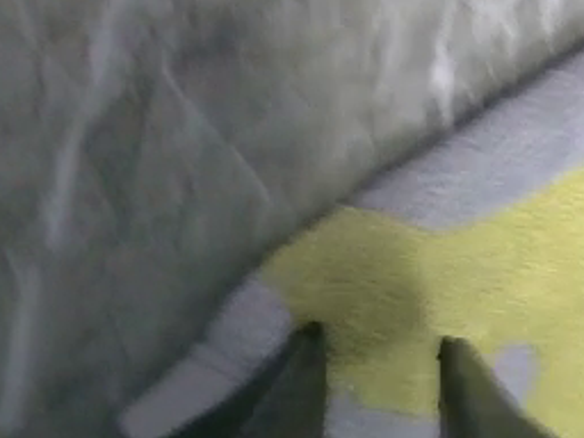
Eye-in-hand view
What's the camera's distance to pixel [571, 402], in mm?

193

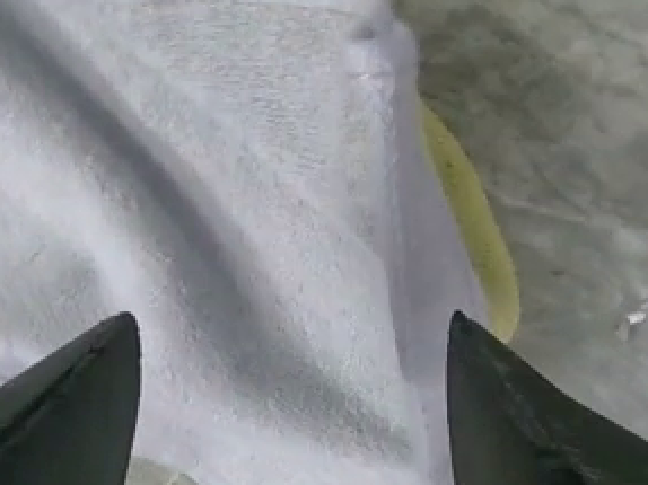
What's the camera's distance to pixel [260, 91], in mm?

197

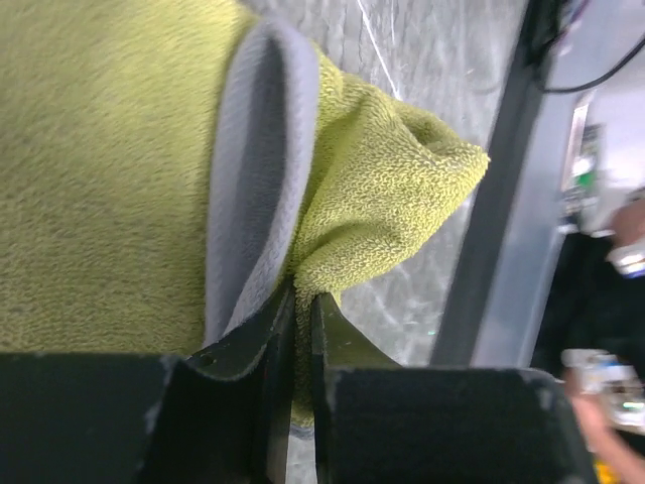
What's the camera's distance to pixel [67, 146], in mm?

88

